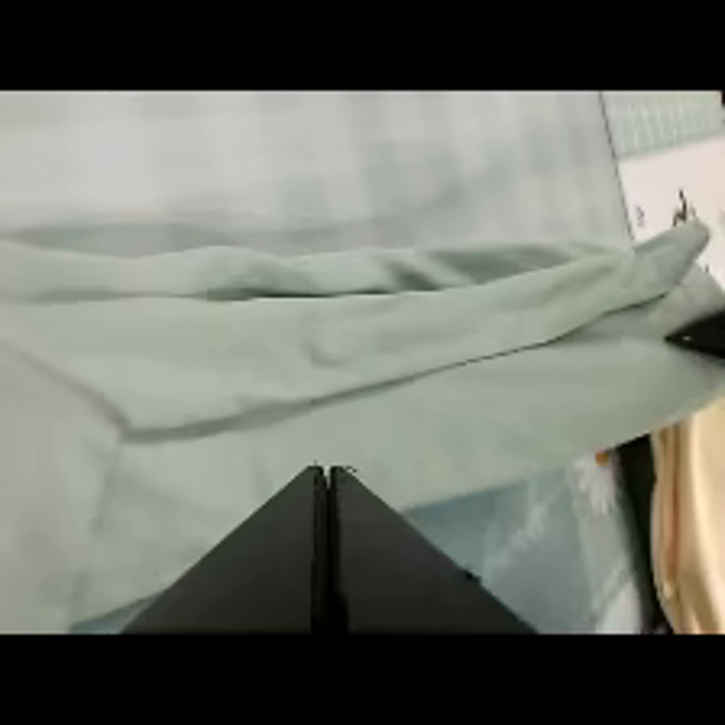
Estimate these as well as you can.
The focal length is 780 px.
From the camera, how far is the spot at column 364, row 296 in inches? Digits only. 17.9
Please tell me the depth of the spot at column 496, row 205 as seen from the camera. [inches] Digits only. 24.1
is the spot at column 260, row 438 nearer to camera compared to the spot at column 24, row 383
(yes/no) No.
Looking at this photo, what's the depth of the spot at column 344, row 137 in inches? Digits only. 18.4
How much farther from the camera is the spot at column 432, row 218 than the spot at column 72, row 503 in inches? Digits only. 8.9
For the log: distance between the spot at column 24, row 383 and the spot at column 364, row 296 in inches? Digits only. 8.2
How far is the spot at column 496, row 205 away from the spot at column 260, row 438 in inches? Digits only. 12.5
